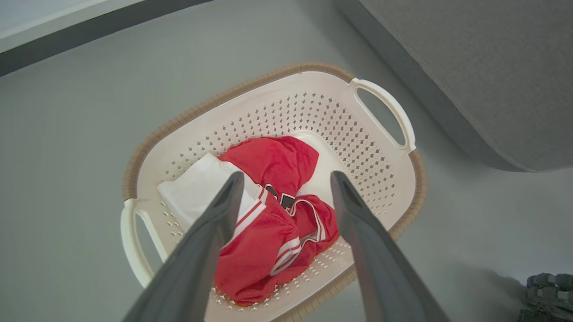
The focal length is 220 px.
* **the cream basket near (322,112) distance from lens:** 35.3 centimetres
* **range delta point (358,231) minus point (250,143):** -26.7 centimetres
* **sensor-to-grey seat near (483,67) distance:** 27.5 centimetres
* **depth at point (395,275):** 6.3 centimetres
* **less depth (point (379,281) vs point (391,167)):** point (379,281)
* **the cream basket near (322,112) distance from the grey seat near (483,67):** 22.3 centimetres
